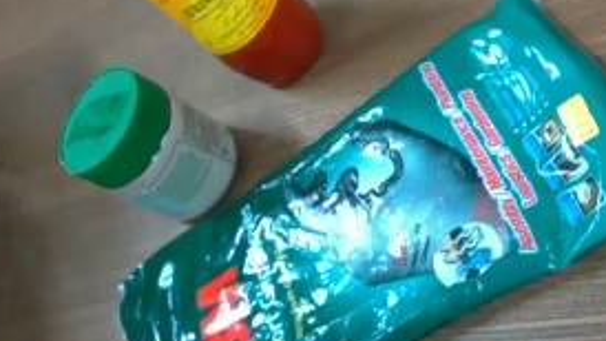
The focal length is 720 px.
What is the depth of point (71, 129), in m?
0.41
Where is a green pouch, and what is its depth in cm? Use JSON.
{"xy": [483, 171], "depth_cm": 32.0}
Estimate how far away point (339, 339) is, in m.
0.33
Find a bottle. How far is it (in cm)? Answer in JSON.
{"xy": [244, 12], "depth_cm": 39.0}
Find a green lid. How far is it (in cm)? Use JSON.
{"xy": [120, 116], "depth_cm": 38.2}
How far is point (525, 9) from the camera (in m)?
0.35
